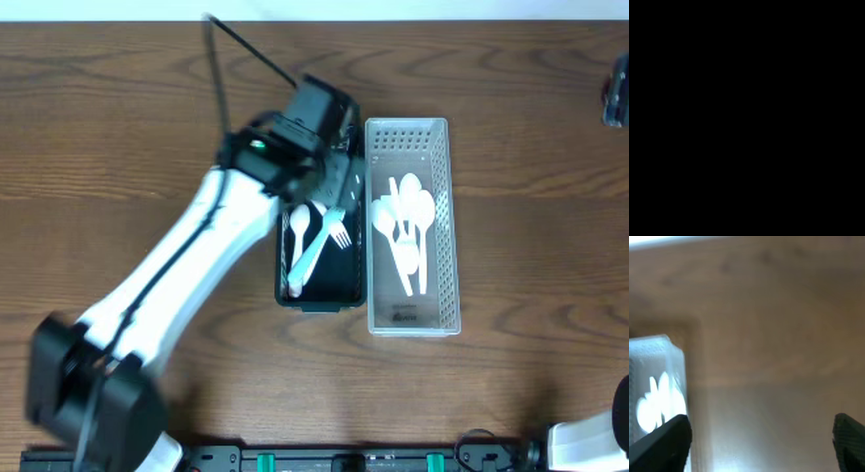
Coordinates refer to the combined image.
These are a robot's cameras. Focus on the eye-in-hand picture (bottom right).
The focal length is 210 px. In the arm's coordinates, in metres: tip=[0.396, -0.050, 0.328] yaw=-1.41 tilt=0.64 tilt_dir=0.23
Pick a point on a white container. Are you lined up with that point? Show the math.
White container: at (642, 393)
Where the gripper would land if lowered vertically: (767, 406)
Gap right in the picture ≈ -0.255 m
Gap up in the picture ≈ 0.022 m
Picture right, in the arm's axes = (cos(yaw), sin(yaw)) = (cos(-1.41), sin(-1.41)) = (0.160, -0.987)
Picture up, in the arm's axes = (-sin(yaw), cos(yaw)) = (0.987, 0.160)
Move = gap right × picture right + gap up × picture up = -0.255 × (0.160, -0.987) + 0.022 × (0.987, 0.160) = (-0.019, 0.255) m
Target = tip + move = (0.396, -0.050) + (-0.019, 0.255) = (0.377, 0.205) m
Length of the move = √((-0.019)² + 0.255²) = 0.256 m
Lined up (within 0.02 m)? 0.256 ≥ 0.02, so no
